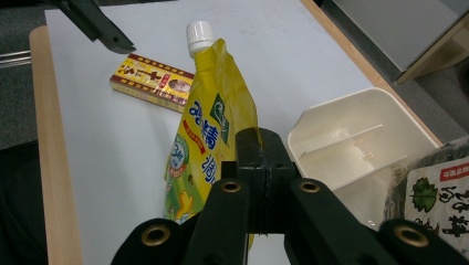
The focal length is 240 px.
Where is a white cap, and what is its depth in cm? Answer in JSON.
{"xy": [199, 31], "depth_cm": 16.8}
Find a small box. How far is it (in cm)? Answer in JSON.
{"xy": [144, 78], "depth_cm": 33.9}
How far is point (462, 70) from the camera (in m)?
1.493
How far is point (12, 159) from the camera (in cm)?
38.8
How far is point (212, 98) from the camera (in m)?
0.165
